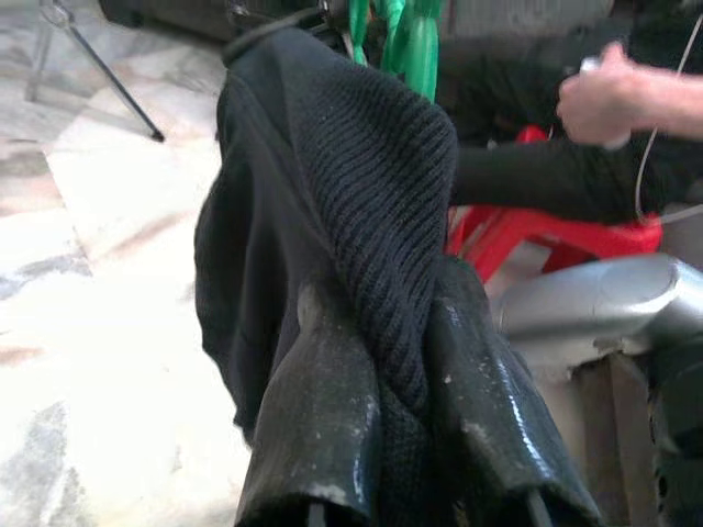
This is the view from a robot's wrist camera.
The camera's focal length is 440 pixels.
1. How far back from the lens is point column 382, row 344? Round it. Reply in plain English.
Looks like 6cm.
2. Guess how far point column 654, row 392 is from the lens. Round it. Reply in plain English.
34cm.
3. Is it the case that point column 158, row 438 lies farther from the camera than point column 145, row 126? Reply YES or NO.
NO
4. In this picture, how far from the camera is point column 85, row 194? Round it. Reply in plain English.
Around 109cm.
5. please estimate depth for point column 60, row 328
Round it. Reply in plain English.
88cm or so.
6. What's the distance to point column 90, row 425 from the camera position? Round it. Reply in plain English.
Close to 78cm.
